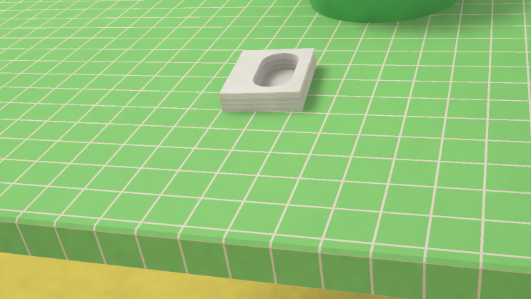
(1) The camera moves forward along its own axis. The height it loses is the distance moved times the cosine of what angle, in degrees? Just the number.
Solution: 59
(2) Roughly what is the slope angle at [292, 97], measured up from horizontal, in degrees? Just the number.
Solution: 90
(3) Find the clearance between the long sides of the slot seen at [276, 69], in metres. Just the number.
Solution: 0.029
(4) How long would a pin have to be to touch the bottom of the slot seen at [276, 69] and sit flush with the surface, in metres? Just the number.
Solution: 0.014
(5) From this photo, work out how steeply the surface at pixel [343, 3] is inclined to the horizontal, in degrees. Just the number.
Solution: 76
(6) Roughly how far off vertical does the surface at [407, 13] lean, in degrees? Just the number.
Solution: 14
